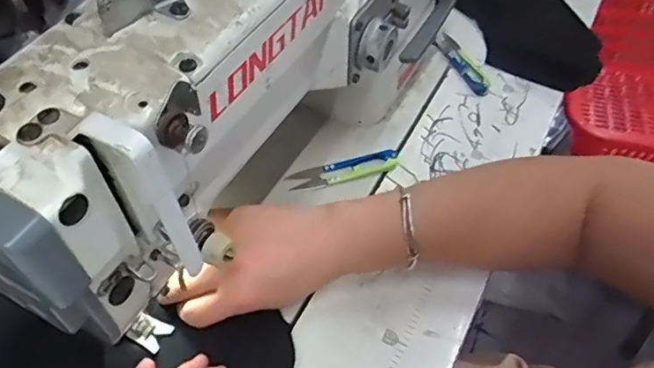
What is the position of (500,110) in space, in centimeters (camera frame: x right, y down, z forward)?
(17.3, -7.3, 54.1)

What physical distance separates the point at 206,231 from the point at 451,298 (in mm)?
211

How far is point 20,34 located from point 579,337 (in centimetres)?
148.8

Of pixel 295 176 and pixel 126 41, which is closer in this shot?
pixel 126 41

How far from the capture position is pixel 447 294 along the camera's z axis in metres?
0.432

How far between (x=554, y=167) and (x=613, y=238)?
0.064m

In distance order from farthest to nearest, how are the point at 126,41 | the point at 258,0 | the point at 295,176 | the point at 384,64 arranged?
the point at 295,176
the point at 384,64
the point at 258,0
the point at 126,41

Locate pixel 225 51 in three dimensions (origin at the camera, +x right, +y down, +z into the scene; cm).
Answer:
(-4.9, -6.4, 26.7)

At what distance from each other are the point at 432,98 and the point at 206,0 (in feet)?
1.081

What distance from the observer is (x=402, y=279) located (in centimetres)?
43.9

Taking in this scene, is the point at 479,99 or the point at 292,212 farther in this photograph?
the point at 479,99

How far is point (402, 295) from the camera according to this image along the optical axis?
1.422 ft

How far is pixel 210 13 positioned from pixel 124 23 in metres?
0.041

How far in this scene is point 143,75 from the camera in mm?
247

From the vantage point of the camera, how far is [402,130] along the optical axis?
21.07 inches

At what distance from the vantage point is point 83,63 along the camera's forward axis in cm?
24.8

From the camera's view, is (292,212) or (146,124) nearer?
(146,124)

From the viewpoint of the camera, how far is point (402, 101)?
547 millimetres

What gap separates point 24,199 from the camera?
0.209 metres

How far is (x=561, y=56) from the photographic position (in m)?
0.554

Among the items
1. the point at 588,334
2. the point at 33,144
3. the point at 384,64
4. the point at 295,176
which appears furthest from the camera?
the point at 588,334

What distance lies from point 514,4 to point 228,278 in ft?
1.432

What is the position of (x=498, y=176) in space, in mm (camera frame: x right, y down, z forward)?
(121, -6, 387)
